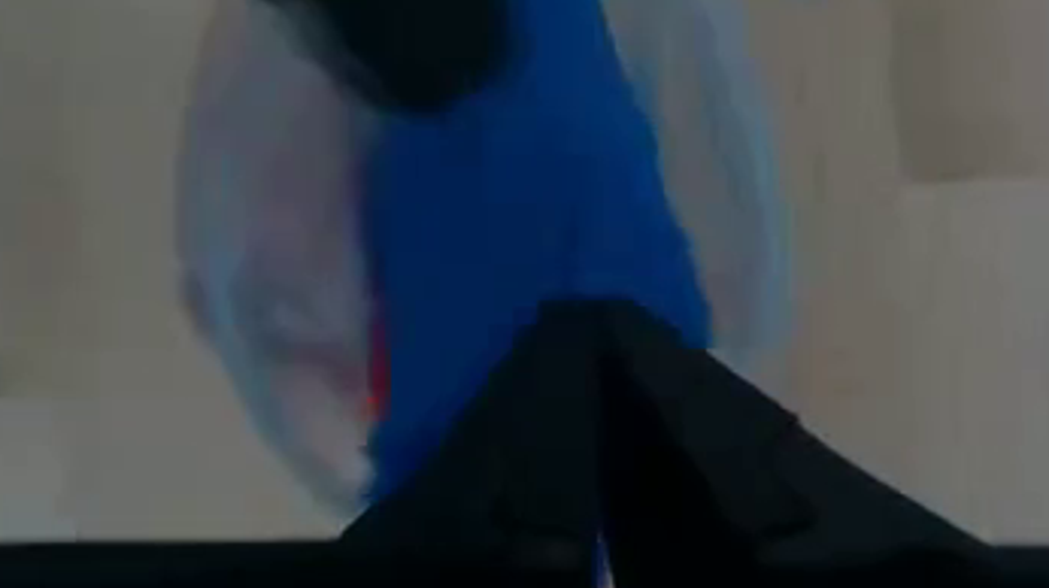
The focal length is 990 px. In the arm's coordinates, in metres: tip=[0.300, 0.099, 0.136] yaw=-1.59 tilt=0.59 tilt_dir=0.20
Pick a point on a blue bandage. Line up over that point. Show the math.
Blue bandage: pixel (535, 198)
Going straight down, the gripper lands at: (620, 364)
Gap right in the image ≈ -0.005 m
Gap up in the image ≈ 0.015 m
Image right, in the arm's axes = (cos(yaw), sin(yaw)) = (cos(-1.59), sin(-1.59)) = (-0.019, -1.000)
Image up, in the arm's axes = (-sin(yaw), cos(yaw)) = (1.000, -0.019)
Move = gap right × image right + gap up × image up = -0.005 × (-0.019, -1.000) + 0.015 × (1.000, -0.019) = (0.015, 0.005) m
Target = tip + move = (0.300, 0.099) + (0.015, 0.005) = (0.315, 0.104) m
Length of the move = √(0.015² + 0.005²) = 0.016 m
Lined up to begin with (within 0.02 m)? 0.016 < 0.02, so yes
